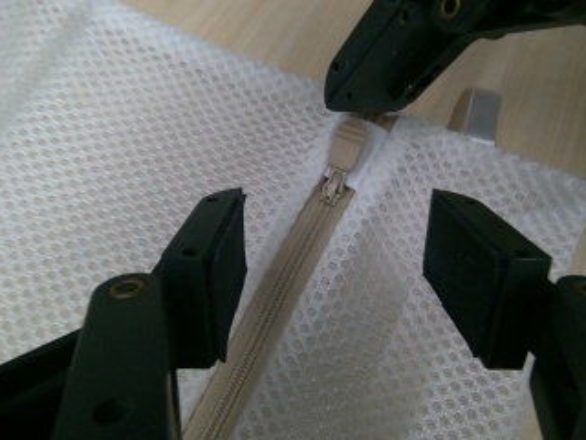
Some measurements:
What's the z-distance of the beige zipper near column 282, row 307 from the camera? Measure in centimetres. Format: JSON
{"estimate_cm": 12.5}
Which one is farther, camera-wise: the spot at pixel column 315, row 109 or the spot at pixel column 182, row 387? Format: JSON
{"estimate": "spot at pixel column 315, row 109"}
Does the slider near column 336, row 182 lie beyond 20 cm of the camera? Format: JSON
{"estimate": false}
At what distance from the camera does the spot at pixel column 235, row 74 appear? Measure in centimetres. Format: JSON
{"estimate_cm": 15.1}
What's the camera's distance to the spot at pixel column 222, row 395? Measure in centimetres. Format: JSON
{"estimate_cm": 11.7}
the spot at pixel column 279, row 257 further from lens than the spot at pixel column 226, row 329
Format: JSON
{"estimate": true}
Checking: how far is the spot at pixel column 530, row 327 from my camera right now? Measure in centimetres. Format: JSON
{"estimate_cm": 7.2}
